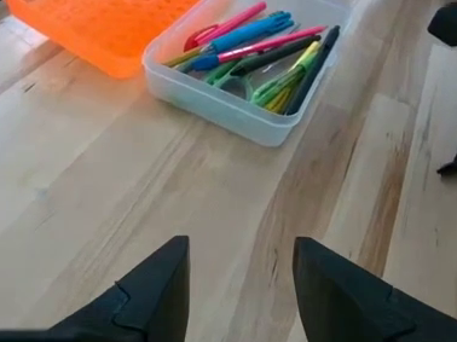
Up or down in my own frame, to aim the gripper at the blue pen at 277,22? up
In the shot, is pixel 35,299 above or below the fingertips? Below.
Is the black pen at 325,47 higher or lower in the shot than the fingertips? Higher.
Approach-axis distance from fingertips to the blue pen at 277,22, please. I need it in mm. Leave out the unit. 337
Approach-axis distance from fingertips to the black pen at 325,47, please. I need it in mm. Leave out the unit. 294
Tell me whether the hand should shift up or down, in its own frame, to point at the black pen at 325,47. up
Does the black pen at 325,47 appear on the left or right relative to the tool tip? right
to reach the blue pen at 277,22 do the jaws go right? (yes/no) Yes.
